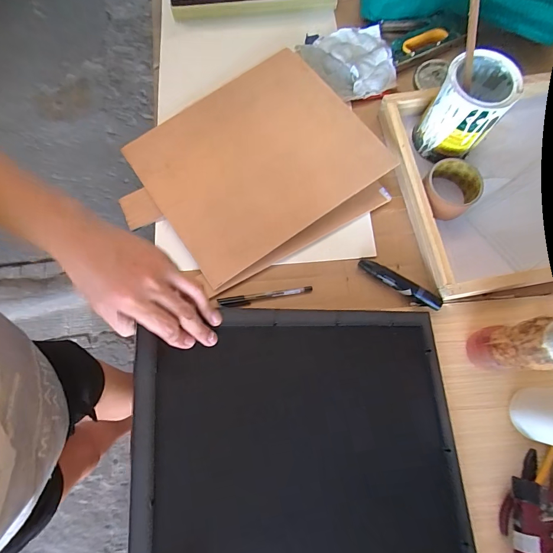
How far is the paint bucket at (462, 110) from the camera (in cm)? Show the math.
Endpoints: (494, 50), (432, 162)
Actual span: about 20.2 cm
Span in the image = sqrt((494 - 432)^2 + (162 - 50)^2) = 128 px
Focal length: about 350 px
Distance = focal length * actual span / span in the image = 350 * 20.2 / 128 = 55.2 cm
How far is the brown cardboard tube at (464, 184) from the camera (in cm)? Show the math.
Endpoints: (452, 158), (452, 219)
Actual span: about 9.7 cm
Span in the image = 219 - 158 = 61 px
Distance = focal length * actual span / span in the image = 350 * 9.7 / 61 = 55.7 cm
